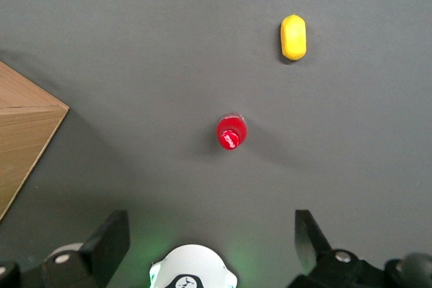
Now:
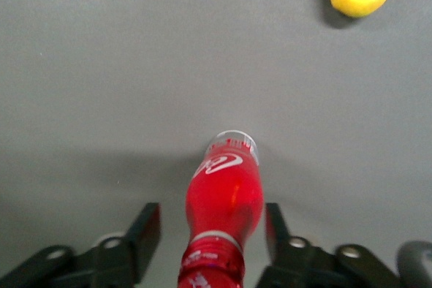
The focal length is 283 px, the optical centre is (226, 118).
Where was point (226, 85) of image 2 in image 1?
[231, 88]
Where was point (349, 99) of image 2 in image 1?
[291, 98]
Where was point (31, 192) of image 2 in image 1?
[124, 140]
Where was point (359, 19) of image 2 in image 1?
[295, 60]
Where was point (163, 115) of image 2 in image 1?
[198, 102]
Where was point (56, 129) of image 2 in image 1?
[142, 107]
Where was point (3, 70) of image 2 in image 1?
[118, 75]
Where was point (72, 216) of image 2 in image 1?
[144, 154]
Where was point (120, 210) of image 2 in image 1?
[171, 152]
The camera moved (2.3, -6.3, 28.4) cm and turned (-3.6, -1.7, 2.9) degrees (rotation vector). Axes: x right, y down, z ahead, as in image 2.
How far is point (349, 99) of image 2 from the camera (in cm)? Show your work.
In image 1: (291, 98)
Lens distortion: small
Corrected for the turn = (291, 98) rotated by (3.6, 1.7, -2.9) degrees = (299, 76)
Parallax in x = 299 − 349 = -50 px
Pixels from centre = 299 − 226 = 73 px
Depth = (focal length × move right − pixels from centre × move ahead) ÷ parallax = (283 × 2.3 − 73 × 28.4) ÷ (-50) = (650.9 − 2073.2) ÷ (-50) = -1422.3 ÷ (-50) = 28.4 cm
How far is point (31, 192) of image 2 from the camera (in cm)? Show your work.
In image 1: (124, 140)
Lens distortion: small
Corrected for the turn = (124, 140) rotated by (3.6, 1.7, -2.9) degrees = (134, 127)
Parallax in x = 134 − 31 = 103 px
Pixels from centre = 134 − 226 = -92 px
Depth = (focal length × move right − pixels from centre × move ahead) ÷ parallax = (283 × 2.3 − (-92) × 28.4) ÷ 103 = (650.9 − (-2612.8)) ÷ 103 = 3263.7 ÷ 103 = 31.7 cm
